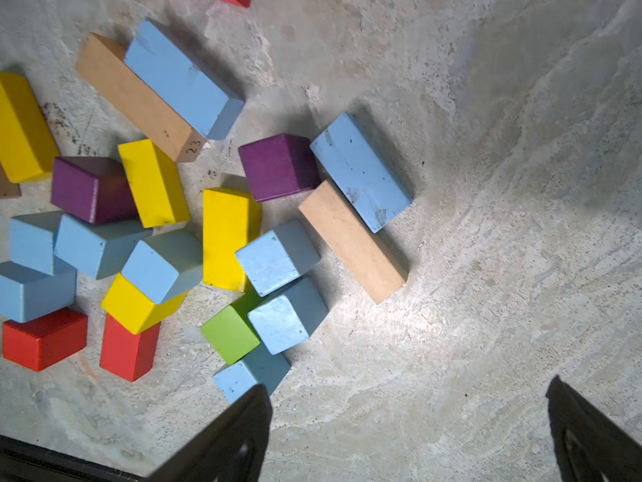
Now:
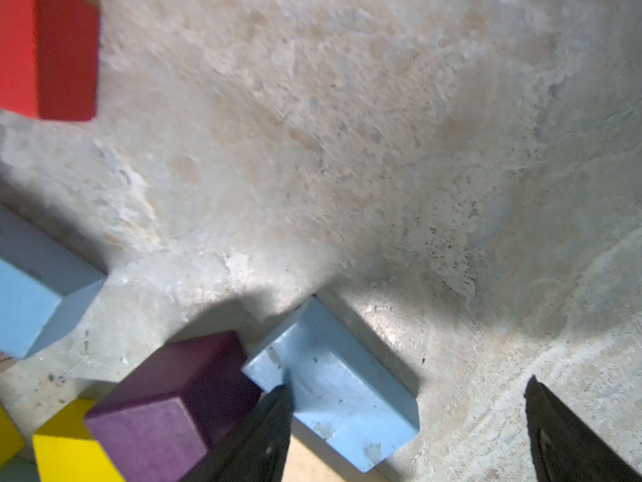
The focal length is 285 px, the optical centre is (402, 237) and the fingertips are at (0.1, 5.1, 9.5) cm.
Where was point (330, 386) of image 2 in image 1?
[358, 160]
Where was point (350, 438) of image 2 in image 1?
[368, 203]
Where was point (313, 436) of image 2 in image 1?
[345, 198]
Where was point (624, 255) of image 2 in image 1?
[558, 77]
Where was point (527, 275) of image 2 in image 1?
[490, 95]
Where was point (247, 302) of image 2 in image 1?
[316, 118]
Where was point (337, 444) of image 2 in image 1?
[359, 207]
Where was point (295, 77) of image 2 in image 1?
out of view
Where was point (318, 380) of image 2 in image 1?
[352, 155]
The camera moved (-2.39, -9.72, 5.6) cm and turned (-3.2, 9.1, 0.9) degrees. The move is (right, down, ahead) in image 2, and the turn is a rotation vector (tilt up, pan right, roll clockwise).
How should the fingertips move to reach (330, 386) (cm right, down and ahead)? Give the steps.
In image 1: (358, 160)
Lens distortion: small
Corrected for the turn = (358, 160) rotated by (3.2, -9.1, -0.9) degrees = (307, 140)
Disparity in y = 140 - 386 = -246 px
Pixels from centre = 140 - 237 = -97 px
Depth = (focal length * move down - pixels from centre * move ahead) / disparity = (285 * (-9.72) - (-97) * 5.6) / (-246) = (-2770.2 - (-543.2)) / (-246) = -2227 / (-246) = 9.1 cm
Right of the camera ~ -2.3 cm
Down from the camera ~ 4.4 cm
Offset = (right, down, depth) - fingertips = (-2.3, 4.4, 9.1) - (0.1, 5.1, 9.5) = (-2.4, -0.7, -0.4) cm
Between the fingers? maybe
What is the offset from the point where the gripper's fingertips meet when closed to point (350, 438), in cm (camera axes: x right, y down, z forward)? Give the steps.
In image 1: (368, 203)
Lens distortion: small
Corrected for the turn = (368, 203) rotated by (3.2, -9.1, -0.9) degrees = (320, 186)
Disparity in y = 186 - 438 = -252 px
Pixels from centre = 186 - 237 = -51 px
Depth = (focal length * move down - pixels from centre * move ahead) / disparity = (285 * (-9.72) - (-51) * 5.6) / (-252) = (-2770.2 - (-285.6)) / (-252) = -2484.6 / (-252) = 9.9 cm
Right of the camera ~ -1.8 cm
Down from the camera ~ 6.5 cm
Offset = (right, down, depth) - fingertips = (-1.8, 6.5, 9.9) - (0.1, 5.1, 9.5) = (-1.9, 1.4, 0.4) cm
Between the fingers? maybe
